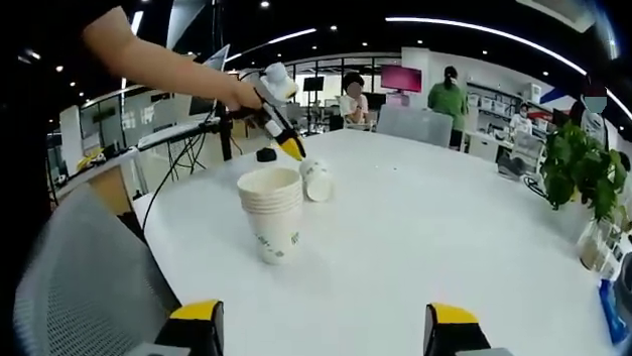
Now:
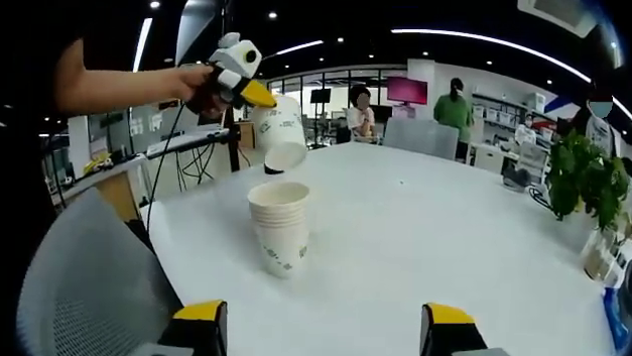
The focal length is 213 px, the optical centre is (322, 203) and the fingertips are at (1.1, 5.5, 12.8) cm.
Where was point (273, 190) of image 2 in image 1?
[264, 176]
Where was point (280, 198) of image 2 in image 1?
[271, 184]
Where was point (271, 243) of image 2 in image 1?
[262, 230]
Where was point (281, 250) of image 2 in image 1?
[273, 237]
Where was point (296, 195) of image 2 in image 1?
[287, 181]
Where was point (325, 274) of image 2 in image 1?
[319, 264]
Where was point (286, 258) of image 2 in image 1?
[278, 245]
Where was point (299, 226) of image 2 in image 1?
[291, 212]
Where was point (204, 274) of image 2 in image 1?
[197, 265]
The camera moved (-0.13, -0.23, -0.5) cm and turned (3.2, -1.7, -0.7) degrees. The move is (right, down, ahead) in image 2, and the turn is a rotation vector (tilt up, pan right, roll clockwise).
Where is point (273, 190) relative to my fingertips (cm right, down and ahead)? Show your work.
Match in image 1: (264, 176)
Lens distortion: small
With the camera's turn undone = (264, 176) rotated by (-3.2, 1.7, 0.7) degrees = (271, 188)
Disparity in x = 271 - 273 = -2 px, too small to triangulate
Depth by eye ≈ 26.6 cm
Right of the camera = (x - centre x) · depth / focal length = (273 - 322) · 26.6 / 213 = -6.1 cm
Down from the camera = (y - centre y) · depth / focal length = (190 - 203) · 26.6 / 213 = -1.6 cm
From the fingertips = (right, down, depth) - fingertips = (-6.1, -1.6, 26.6) - (1.1, 5.5, 12.8) = (-7.2, -7.1, 13.8) cm
Between the fingers? no
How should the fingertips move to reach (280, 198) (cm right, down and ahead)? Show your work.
Match in image 1: (271, 184)
Lens distortion: small
With the camera's turn undone = (271, 184) rotated by (-3.2, 1.7, 0.7) degrees = (278, 195)
Disparity in y = 195 - 198 = -3 px, too small to triangulate
Depth by eye ≈ 26.4 cm
Right of the camera = (x - centre x) · depth / focal length = (280 - 322) · 26.4 / 213 = -5.2 cm
Down from the camera = (y - centre y) · depth / focal length = (198 - 203) · 26.4 / 213 = -0.6 cm
From the fingertips = (right, down, depth) - fingertips = (-5.2, -0.6, 26.4) - (1.1, 5.5, 12.8) = (-6.3, -6.1, 13.6) cm
Between the fingers? no
